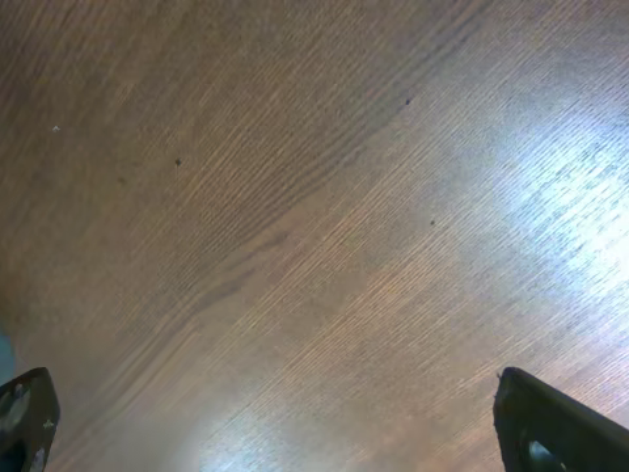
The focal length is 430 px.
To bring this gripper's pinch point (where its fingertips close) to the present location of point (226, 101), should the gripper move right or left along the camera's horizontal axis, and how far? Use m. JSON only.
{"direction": "left", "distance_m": 0.046}

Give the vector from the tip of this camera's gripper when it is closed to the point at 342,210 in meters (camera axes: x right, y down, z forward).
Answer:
(0.026, -0.051, 0.190)

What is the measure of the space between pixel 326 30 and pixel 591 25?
14.7cm

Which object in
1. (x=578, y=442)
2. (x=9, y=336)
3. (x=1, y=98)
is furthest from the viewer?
(x=9, y=336)

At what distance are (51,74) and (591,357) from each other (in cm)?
42.1

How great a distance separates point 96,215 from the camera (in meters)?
0.28

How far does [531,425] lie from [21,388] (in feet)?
0.33

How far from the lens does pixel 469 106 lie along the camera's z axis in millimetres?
263

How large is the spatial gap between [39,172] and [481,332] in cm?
33.0

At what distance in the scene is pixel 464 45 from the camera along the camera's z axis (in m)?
0.25

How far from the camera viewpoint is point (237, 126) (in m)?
0.26

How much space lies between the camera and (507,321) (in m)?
0.32

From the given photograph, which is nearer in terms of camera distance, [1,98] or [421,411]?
[1,98]

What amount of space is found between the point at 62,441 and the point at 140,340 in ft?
0.45

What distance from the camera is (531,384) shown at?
87 mm

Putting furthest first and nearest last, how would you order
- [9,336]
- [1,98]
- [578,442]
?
[9,336] → [1,98] → [578,442]

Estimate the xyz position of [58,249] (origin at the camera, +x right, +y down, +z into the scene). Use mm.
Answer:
(-184, 10, 289)

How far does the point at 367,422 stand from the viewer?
1.151ft

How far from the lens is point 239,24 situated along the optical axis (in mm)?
242

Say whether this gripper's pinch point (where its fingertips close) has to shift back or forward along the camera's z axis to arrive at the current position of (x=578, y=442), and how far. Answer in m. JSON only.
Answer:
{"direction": "back", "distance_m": 0.021}

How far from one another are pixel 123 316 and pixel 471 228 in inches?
10.11

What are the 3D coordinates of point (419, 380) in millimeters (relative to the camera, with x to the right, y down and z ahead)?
(81, 112, 336)

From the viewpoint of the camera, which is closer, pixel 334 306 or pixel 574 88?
pixel 574 88

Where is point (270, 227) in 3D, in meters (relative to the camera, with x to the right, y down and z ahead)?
(-0.030, -0.006, 0.287)

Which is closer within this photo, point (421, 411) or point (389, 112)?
point (389, 112)

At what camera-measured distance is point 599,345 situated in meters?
0.33

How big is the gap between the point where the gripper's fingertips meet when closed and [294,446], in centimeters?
30.1
